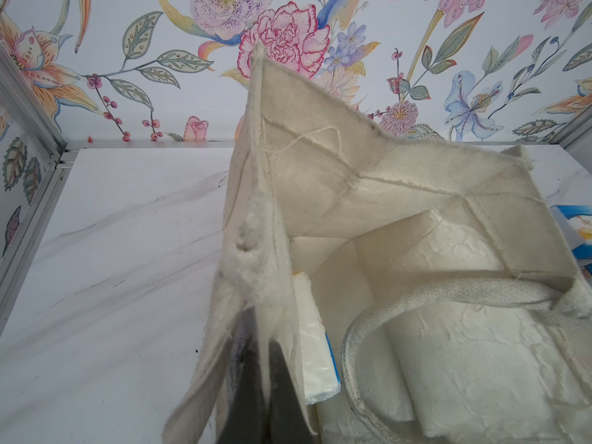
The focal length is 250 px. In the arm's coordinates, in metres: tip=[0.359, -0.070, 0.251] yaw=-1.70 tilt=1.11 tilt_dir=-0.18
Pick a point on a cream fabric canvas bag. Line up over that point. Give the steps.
Cream fabric canvas bag: at (478, 343)
Spot straight below the gripper: (247, 394)
Error right in the picture ≈ 0.151 m
Error up in the picture ≈ 0.020 m
Picture right, in the arm's axes = (cos(yaw), sin(yaw)) = (cos(-1.70), sin(-1.70)) = (-0.129, -0.992)
Picture up, in the arm's axes = (-sin(yaw), cos(yaw)) = (0.992, -0.129)
Move = error right * picture right + error up * picture up = 0.151 * (-0.129, -0.992) + 0.020 * (0.992, -0.129) = (0.000, -0.152) m
New position = tip + move = (0.359, -0.070) + (0.000, -0.152) = (0.359, -0.222) m
Distance to move = sqrt(0.000^2 + (-0.152)^2) = 0.152 m
Lined up before the move (within 0.02 m)? 0.152 >= 0.02, so no
